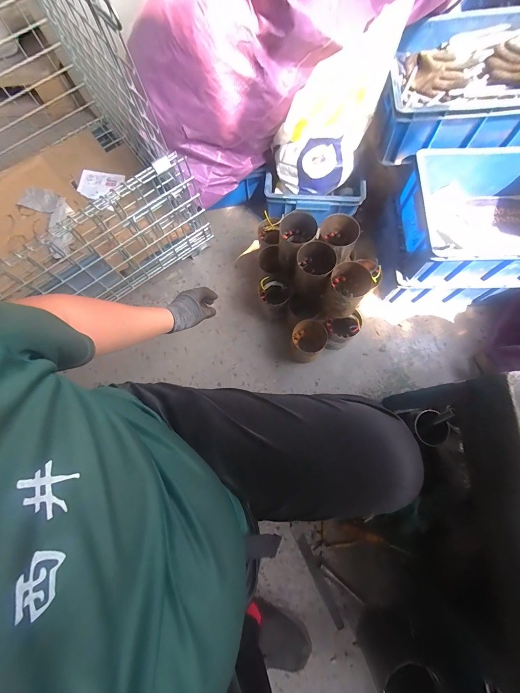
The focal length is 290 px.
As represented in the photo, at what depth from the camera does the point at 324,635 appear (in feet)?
2.26

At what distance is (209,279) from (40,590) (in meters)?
0.87

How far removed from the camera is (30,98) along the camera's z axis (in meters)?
0.85

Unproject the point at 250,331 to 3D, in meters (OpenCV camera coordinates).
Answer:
(-0.029, -0.047, 0.896)

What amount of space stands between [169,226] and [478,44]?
0.87 meters

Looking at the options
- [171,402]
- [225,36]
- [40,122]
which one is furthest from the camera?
[40,122]

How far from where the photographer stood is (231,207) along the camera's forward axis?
1.01 meters

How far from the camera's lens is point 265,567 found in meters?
0.75

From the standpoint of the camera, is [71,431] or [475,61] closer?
[71,431]

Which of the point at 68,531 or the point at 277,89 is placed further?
the point at 277,89

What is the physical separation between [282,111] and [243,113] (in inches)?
3.46

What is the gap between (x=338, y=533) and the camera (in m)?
0.74

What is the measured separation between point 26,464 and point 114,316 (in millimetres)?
367

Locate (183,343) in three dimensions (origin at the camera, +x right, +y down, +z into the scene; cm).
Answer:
(-23.8, -0.9, 90.0)

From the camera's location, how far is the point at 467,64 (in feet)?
2.24

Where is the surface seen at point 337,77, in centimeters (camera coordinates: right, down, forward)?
(16.1, -56.0, 60.2)

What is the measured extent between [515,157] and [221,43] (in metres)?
0.74

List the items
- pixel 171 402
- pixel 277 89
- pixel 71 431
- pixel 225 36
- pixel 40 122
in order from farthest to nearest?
1. pixel 40 122
2. pixel 277 89
3. pixel 225 36
4. pixel 171 402
5. pixel 71 431

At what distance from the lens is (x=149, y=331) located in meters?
0.57

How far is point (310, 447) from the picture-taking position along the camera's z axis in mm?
374

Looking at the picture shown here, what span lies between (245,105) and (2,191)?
0.80 meters

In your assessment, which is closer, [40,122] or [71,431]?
[71,431]

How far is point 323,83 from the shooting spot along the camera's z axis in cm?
60.3
